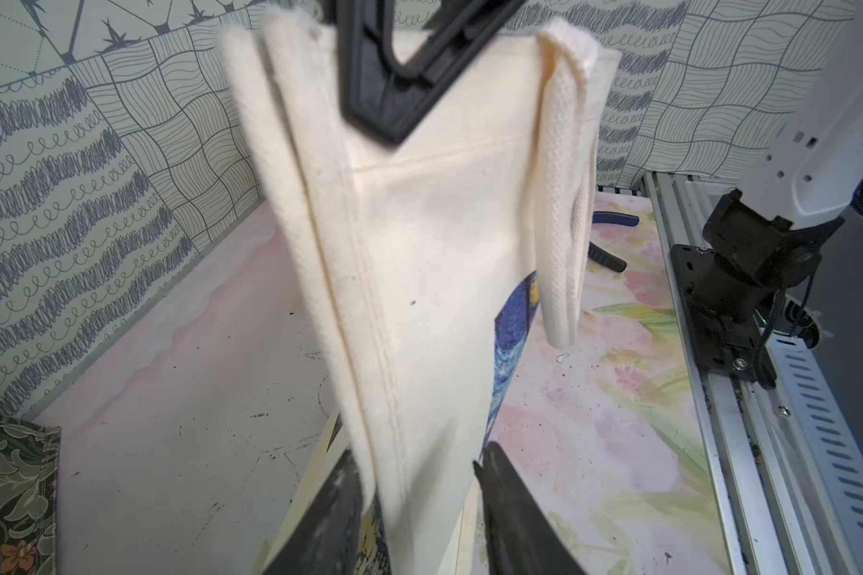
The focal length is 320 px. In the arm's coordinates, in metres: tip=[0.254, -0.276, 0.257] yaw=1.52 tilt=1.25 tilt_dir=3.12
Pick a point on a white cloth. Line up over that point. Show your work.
White cloth: at (418, 228)
Spot straight below the gripper: (424, 461)
Gap right in the picture: about 0.003 m
Gap up in the picture: about 0.035 m
Picture right, in the arm's axes = (cos(yaw), sin(yaw)) = (cos(1.52), sin(1.52)) = (0.051, 0.999)
Picture up, in the arm's axes = (-sin(yaw), cos(yaw)) = (-0.999, 0.051)
Move = gap right * picture right + gap up * picture up = 0.003 * (0.051, 0.999) + 0.035 * (-0.999, 0.051) = (-0.035, 0.005) m
New position = tip + move = (0.254, -0.276) + (-0.035, 0.005) = (0.219, -0.271) m
Distance to move = sqrt((-0.035)^2 + 0.005^2) = 0.035 m
Lined up before moving (within 0.02 m)? 0.035 >= 0.02, so no
